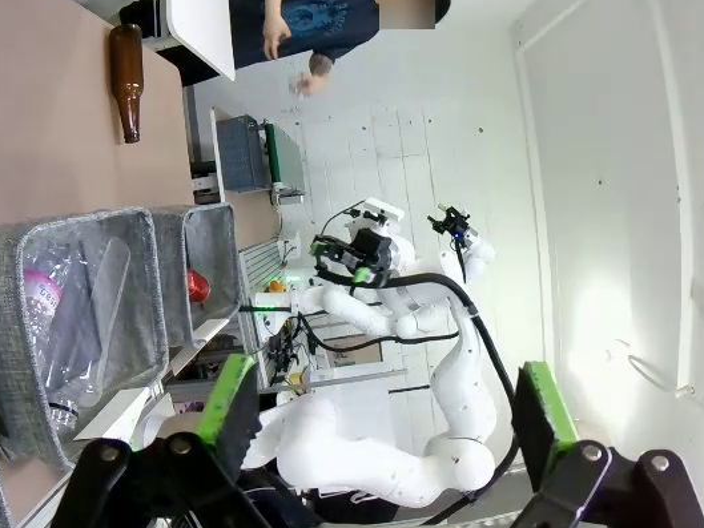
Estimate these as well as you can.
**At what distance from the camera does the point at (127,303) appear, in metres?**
0.600 m

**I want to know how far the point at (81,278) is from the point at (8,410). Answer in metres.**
0.249 m

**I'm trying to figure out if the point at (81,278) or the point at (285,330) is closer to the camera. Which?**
the point at (81,278)

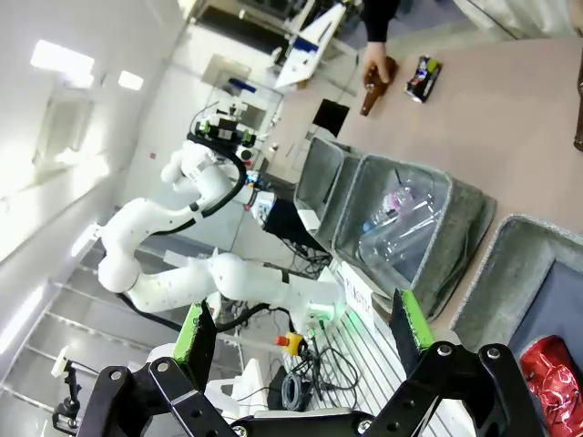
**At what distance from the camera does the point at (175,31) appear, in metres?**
4.465 m

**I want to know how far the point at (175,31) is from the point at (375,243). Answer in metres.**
5.331 m

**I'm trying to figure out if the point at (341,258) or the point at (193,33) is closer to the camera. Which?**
the point at (341,258)

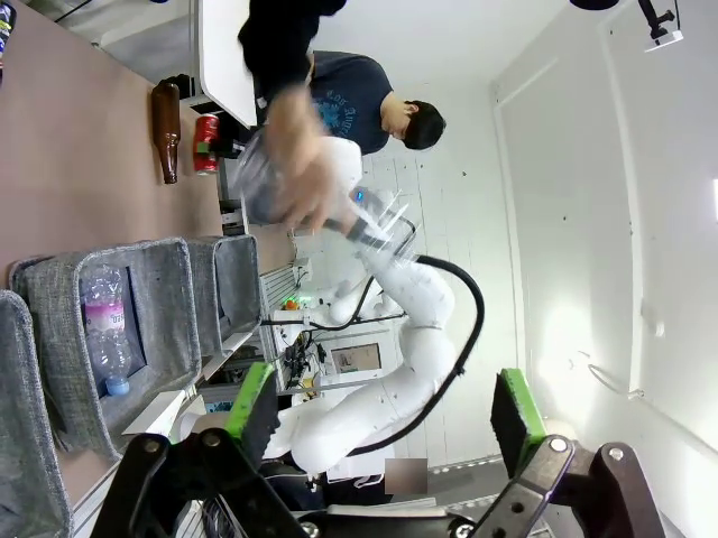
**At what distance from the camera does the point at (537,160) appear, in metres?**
2.856 m

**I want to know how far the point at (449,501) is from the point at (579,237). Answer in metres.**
2.691 m

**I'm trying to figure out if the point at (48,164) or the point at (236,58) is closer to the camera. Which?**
the point at (48,164)

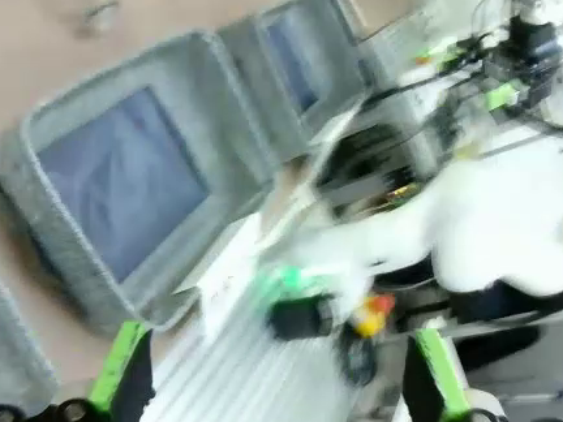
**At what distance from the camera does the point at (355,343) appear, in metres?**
1.016 m

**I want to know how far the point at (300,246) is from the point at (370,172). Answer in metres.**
1.498 m

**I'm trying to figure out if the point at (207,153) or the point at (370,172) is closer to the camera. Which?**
the point at (207,153)

